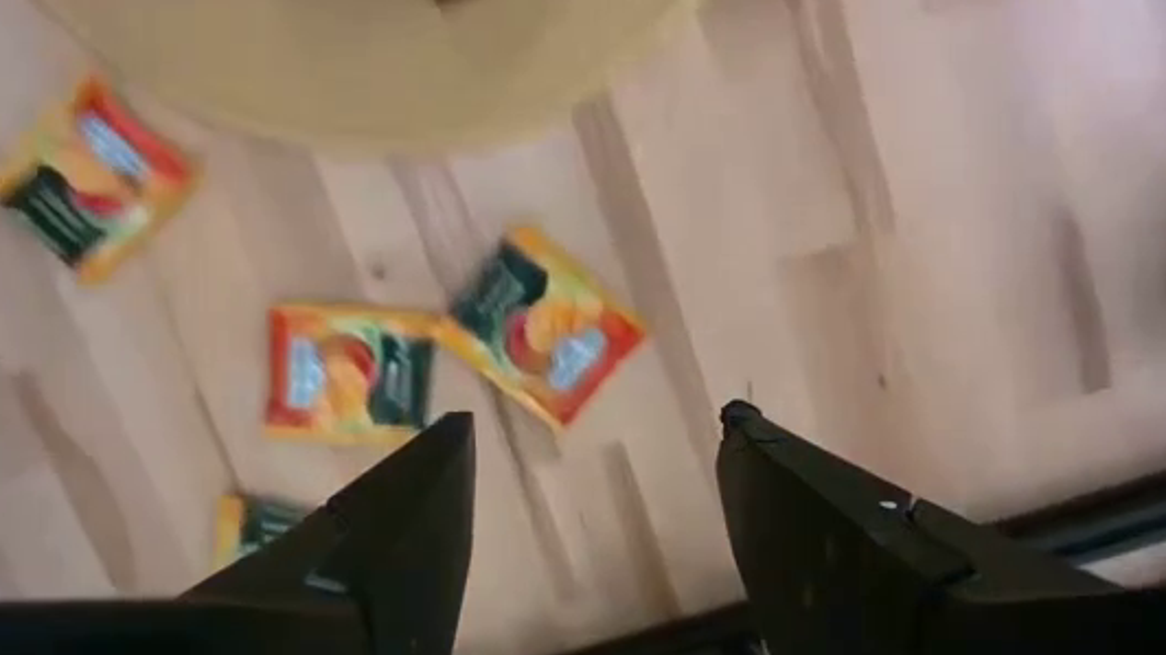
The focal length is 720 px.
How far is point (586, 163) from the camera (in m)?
0.310
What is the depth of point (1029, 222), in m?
0.308
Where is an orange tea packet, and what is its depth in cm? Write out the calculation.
Pixel: (95, 180)
Edge pixels: (39, 126), (149, 236)
Apparent span = sqrt((149 - 39)^2 + (236 - 126)^2) = 156 px
Real span: about 6.4 cm
Distance = focal length * real span / apparent span = 720 * 6.4 / 156 = 29.5 cm
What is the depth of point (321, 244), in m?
0.320
